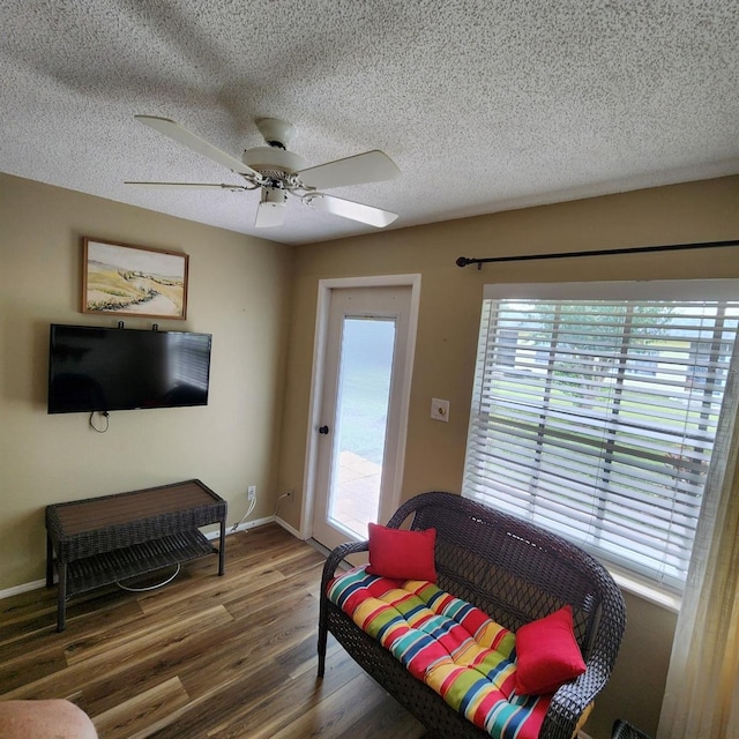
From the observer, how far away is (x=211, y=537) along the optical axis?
127 inches

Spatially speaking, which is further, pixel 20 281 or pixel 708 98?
pixel 20 281

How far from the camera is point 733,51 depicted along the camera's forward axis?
919 mm

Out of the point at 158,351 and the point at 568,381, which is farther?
the point at 158,351

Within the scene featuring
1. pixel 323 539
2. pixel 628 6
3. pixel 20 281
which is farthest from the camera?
pixel 323 539

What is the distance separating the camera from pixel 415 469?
8.39ft

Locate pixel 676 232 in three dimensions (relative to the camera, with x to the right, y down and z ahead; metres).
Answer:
(1.24, -0.55, 1.64)

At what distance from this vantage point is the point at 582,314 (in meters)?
1.88

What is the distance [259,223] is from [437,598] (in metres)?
1.98

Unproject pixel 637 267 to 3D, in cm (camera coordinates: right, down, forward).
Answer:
(115, -44, 173)

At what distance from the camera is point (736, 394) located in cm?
141

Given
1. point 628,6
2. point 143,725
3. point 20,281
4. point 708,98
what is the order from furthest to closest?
point 20,281 > point 143,725 > point 708,98 > point 628,6

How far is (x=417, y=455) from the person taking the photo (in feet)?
8.34

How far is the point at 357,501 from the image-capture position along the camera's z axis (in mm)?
3061

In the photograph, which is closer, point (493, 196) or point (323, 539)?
point (493, 196)

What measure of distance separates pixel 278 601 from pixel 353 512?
2.55ft

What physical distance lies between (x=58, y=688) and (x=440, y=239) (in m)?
2.98

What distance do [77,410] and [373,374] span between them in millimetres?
1863

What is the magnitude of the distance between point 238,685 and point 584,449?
6.61 feet

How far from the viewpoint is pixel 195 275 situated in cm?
296

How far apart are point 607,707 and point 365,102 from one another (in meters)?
2.57

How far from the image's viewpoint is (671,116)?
1.19 meters

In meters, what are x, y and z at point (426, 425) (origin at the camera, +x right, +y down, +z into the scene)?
(0.35, 0.35, 2.49)
